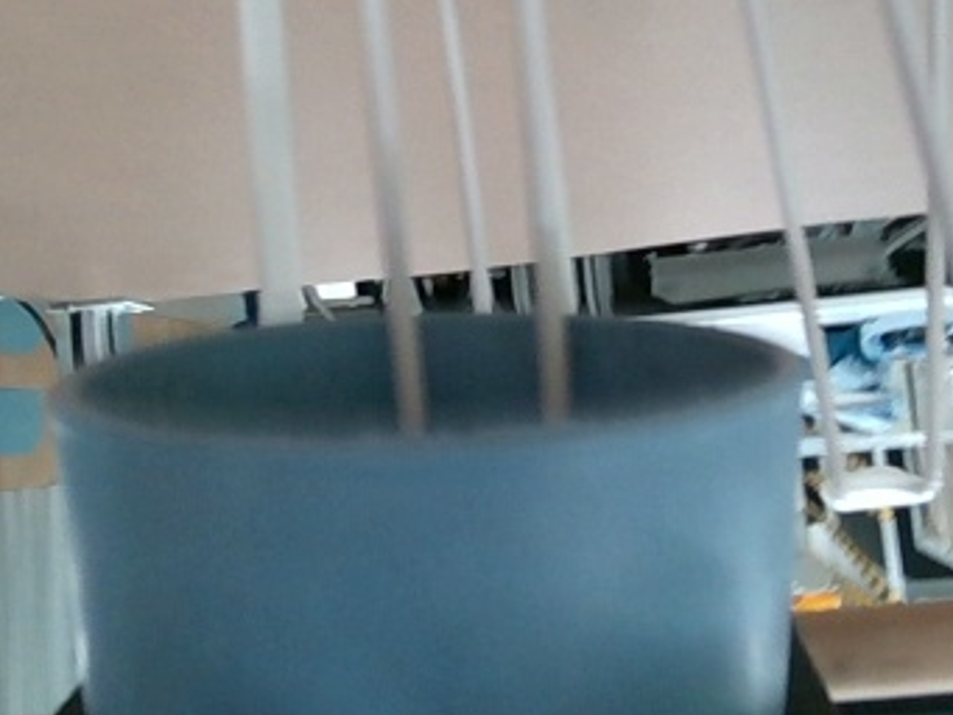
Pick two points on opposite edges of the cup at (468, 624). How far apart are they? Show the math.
Real size ≈ 6.8 cm
Endpoints: (85, 624), (789, 624)
Size in the image = 789 - 85 = 704 px
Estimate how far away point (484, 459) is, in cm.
8.4
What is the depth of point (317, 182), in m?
0.547
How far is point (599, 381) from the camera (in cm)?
14.6
